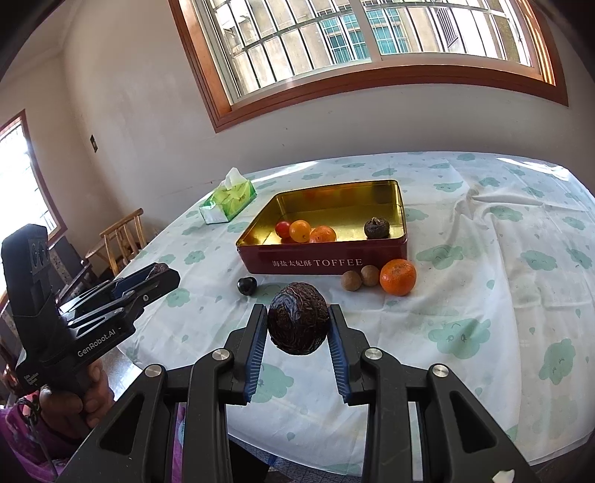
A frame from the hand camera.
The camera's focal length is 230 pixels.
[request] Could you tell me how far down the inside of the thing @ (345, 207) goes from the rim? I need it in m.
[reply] 0.047 metres.
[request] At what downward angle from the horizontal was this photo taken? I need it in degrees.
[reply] 32°.
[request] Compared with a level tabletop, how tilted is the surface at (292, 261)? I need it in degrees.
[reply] 90°.
